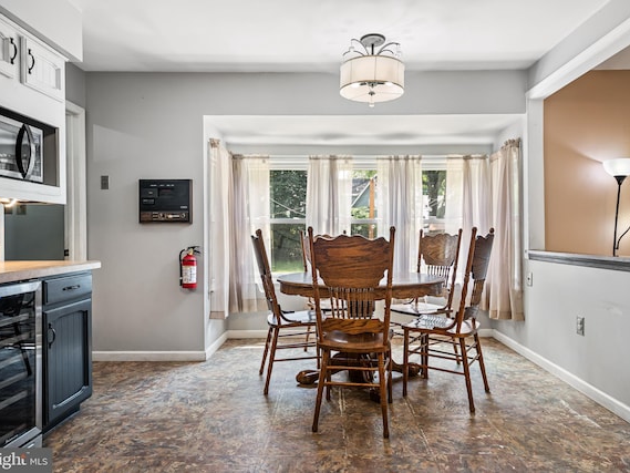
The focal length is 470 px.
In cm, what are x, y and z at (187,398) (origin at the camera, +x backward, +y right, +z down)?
(-309, -83, 106)

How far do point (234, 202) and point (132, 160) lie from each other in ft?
3.67

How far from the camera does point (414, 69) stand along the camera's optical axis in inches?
156

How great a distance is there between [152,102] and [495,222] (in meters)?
3.27

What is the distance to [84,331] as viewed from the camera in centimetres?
276

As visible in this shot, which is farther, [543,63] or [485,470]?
[543,63]

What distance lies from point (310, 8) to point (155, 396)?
2.71 m

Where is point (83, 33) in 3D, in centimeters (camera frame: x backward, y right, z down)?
(-334, -163, -143)

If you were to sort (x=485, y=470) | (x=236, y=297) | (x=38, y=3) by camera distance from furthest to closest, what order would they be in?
(x=236, y=297) > (x=38, y=3) > (x=485, y=470)

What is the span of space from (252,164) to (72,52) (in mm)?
2148

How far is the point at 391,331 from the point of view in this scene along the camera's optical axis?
2.90 m

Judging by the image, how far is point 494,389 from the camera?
3.13 meters

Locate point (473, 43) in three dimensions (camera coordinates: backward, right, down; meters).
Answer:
(-3.44, 1.18, -1.44)

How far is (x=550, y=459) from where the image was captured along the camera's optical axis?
216 centimetres

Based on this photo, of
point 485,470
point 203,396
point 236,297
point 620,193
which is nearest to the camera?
point 485,470

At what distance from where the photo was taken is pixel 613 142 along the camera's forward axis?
3817 mm

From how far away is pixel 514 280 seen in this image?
404 centimetres

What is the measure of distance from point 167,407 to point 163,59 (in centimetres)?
264

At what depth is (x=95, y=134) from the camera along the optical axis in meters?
4.03

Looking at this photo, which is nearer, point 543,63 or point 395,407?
point 395,407

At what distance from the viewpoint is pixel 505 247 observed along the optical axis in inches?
165

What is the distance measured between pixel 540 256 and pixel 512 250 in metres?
0.42

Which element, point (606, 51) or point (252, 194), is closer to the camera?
point (606, 51)
